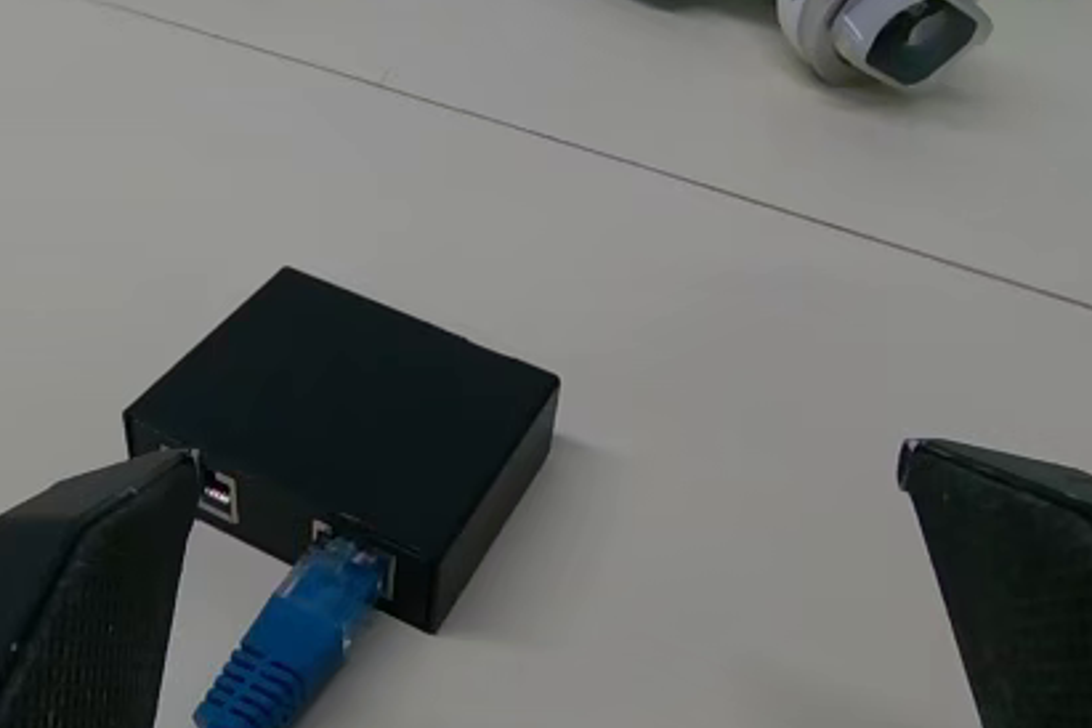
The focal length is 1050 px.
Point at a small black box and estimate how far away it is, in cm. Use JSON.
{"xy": [336, 413], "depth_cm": 16.8}
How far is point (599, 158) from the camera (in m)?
0.275
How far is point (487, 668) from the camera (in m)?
0.156
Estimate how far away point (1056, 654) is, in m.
0.077
